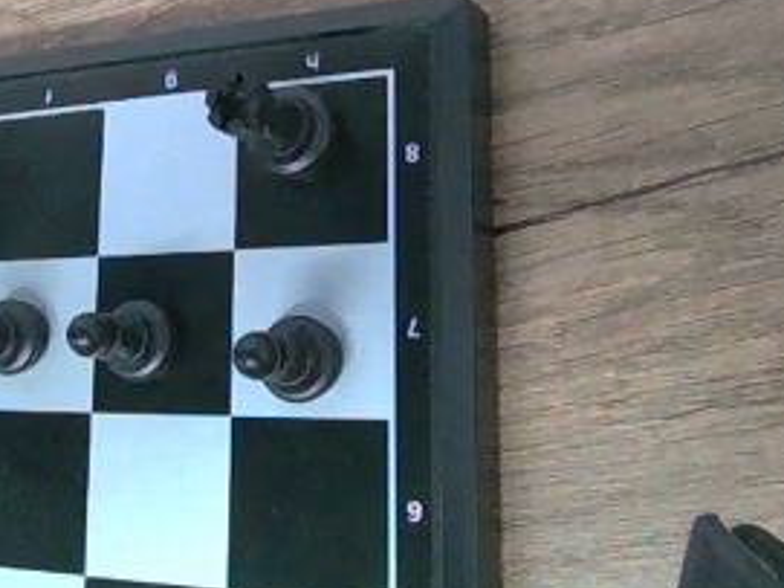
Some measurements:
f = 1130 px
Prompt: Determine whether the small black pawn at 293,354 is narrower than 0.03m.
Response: yep

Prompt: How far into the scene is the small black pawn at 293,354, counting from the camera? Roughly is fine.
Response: roughly 0.20m

